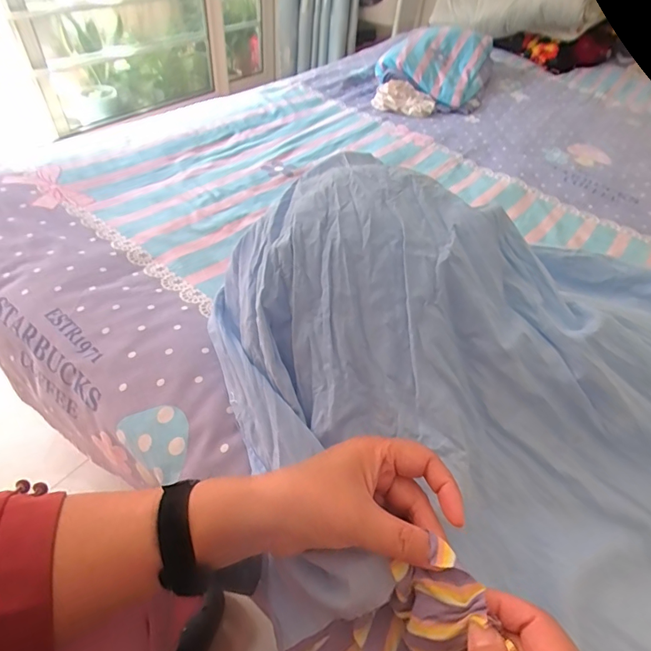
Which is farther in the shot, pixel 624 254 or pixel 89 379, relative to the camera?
pixel 624 254

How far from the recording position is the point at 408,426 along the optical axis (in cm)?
35.1

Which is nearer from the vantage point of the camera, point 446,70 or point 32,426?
point 446,70

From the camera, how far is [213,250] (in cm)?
61.6

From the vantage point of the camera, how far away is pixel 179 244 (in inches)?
24.27

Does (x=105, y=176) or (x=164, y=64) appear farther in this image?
(x=164, y=64)

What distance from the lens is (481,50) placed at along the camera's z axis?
1166mm

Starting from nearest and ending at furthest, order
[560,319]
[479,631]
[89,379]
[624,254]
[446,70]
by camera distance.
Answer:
[479,631]
[560,319]
[89,379]
[624,254]
[446,70]

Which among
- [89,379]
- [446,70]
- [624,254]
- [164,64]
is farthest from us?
[164,64]

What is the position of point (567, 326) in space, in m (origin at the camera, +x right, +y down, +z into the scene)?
(0.199, 0.001, 0.350)

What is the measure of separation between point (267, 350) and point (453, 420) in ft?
0.536

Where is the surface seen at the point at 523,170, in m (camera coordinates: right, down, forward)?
(0.411, -0.321, 0.885)

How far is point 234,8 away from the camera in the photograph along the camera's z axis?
1.978m

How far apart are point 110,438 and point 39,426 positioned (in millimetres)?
1222

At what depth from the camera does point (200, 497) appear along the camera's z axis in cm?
27.9

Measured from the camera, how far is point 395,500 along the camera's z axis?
292 mm

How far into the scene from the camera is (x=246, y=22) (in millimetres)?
2085

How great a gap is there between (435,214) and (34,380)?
1.582ft

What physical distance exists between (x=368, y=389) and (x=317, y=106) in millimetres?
869

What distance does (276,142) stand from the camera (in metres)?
0.895

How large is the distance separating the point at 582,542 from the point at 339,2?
6.977ft

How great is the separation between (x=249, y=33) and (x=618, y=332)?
2.357 meters

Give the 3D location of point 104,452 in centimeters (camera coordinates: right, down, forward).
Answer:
(-24.0, 13.8, 46.3)
